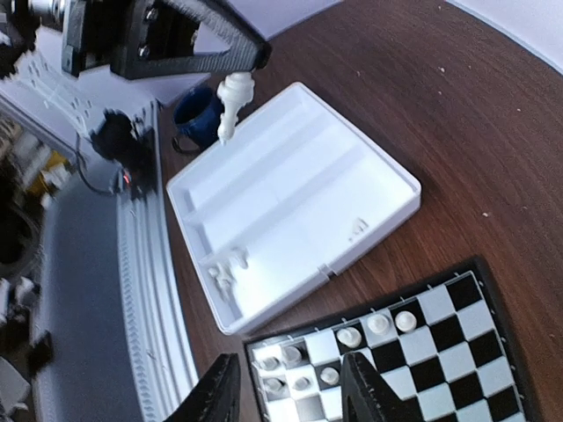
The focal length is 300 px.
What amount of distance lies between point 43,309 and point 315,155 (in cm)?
75.3

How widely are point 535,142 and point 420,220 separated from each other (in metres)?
0.201

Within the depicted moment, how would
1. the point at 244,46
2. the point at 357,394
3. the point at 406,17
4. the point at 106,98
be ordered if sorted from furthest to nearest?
the point at 106,98 > the point at 406,17 > the point at 244,46 > the point at 357,394

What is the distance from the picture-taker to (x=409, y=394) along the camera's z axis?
9.21 inches

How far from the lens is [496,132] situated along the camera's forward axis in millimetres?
320

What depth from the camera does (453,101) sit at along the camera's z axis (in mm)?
365

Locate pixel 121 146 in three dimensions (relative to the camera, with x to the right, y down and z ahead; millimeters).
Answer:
(-319, -121, 512)

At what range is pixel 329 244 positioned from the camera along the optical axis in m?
0.351

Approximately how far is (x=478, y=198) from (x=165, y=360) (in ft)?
1.531

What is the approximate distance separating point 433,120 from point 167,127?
1.760 ft

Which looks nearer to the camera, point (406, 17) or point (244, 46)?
point (244, 46)

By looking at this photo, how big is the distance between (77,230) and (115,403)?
17.01 inches

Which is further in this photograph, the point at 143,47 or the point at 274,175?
the point at 274,175

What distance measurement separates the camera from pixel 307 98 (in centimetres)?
43.5

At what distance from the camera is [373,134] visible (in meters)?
0.396

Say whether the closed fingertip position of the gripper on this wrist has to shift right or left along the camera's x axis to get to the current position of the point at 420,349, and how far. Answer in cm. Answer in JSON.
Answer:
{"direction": "right", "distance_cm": 12.9}

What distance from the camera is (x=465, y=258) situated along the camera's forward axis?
282 mm

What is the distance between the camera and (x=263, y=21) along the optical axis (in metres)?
0.608

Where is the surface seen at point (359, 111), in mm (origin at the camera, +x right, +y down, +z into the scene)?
(110, -147, 424)

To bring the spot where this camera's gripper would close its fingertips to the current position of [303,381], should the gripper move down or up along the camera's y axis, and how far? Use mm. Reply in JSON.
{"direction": "down", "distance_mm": 126}

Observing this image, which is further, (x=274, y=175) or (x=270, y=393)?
(x=274, y=175)

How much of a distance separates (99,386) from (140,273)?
230 millimetres

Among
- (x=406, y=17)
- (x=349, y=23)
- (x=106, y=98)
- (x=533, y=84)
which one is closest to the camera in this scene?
(x=533, y=84)

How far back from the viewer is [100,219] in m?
0.580

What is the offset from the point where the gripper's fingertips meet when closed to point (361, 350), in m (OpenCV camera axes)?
(0.075, 0.088, 0.180)

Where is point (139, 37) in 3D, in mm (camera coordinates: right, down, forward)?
(-79, -92, 129)

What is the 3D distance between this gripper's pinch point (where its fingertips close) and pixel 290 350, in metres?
0.224
